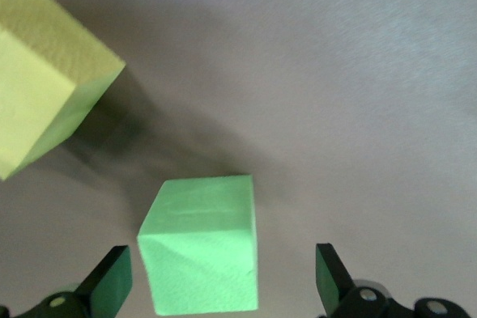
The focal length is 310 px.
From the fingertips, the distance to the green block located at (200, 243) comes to 21 millimeters.
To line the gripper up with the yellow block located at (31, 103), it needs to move 78 millimeters left.
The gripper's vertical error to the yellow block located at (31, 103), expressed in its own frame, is 76 millimeters up.
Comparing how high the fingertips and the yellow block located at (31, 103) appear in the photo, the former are lower.
